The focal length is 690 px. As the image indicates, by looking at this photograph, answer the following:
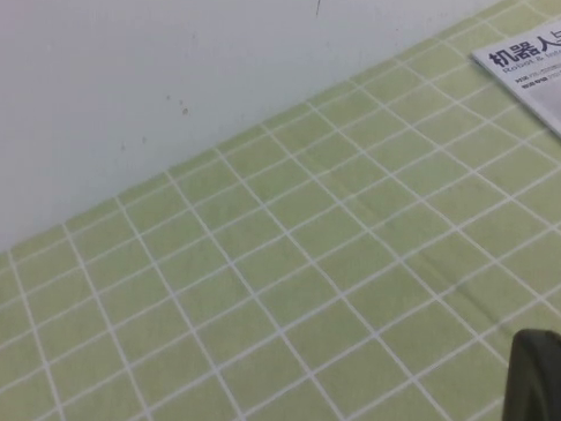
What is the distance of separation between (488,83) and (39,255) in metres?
0.407

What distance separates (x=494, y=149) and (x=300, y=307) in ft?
0.669

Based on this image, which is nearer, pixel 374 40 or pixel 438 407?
pixel 438 407

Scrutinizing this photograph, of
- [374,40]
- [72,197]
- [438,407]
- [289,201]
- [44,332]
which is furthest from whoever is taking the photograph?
[374,40]

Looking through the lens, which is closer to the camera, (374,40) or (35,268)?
(35,268)

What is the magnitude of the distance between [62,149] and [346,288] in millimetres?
261

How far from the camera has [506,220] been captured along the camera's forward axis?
487 millimetres

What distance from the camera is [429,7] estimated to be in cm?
66.6

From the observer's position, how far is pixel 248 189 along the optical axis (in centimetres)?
57.7

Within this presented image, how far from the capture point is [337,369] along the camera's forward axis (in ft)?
1.407

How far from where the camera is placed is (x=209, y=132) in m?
0.625

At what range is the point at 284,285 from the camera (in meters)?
0.490

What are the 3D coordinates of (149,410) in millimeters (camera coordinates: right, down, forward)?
(-82, 125, 440)

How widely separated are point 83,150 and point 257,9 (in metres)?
0.186

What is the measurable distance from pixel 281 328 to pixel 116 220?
7.83 inches

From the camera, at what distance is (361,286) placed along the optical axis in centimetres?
47.3

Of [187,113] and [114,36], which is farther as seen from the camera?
[187,113]

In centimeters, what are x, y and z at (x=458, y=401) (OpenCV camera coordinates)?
(10.0, 10.8, 39.5)

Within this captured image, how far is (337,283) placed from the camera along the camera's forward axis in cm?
48.0

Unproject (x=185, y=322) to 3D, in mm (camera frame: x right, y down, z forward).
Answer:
(-66, 78, 487)

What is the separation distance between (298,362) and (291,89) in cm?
29.0

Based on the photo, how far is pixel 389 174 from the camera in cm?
55.1

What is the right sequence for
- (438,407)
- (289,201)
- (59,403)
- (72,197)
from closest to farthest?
(438,407) → (59,403) → (289,201) → (72,197)
